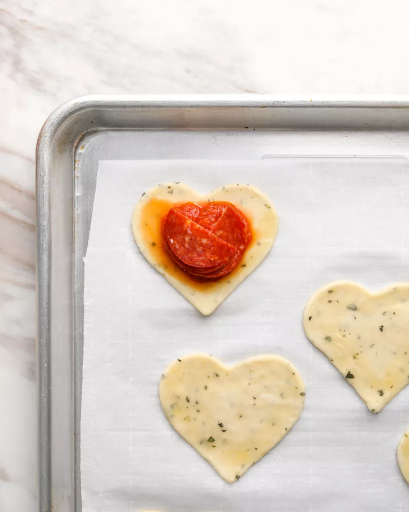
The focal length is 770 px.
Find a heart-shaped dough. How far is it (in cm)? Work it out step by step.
Pixel: (231, 407)
Opposite edges: (161, 403), (301, 409)
Size in pixels = sqrt((301 - 161)^2 + (409 - 403)^2) = 140 px
Real size ≈ 8.5 cm
Distance = focal length * real size / size in pixels = 770 * 8.5 / 140 = 46.8 cm
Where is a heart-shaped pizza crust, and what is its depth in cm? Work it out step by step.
Pixel: (168, 267)
Opposite edges: (134, 235), (274, 240)
Size in pixels = sqrt((274 - 134)^2 + (240 - 235)^2) = 140 px
Real size ≈ 8.6 cm
Distance = focal length * real size / size in pixels = 770 * 8.6 / 140 = 47.3 cm
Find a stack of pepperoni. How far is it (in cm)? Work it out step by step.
Pixel: (206, 238)
Opposite edges: (164, 236), (250, 240)
Size in pixels = sqrt((250 - 164)^2 + (240 - 236)^2) = 86 px
Real size ≈ 5.2 cm
Distance = focal length * real size / size in pixels = 770 * 5.2 / 86 = 46.6 cm
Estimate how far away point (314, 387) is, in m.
0.471
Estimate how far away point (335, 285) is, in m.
0.469
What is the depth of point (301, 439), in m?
0.470
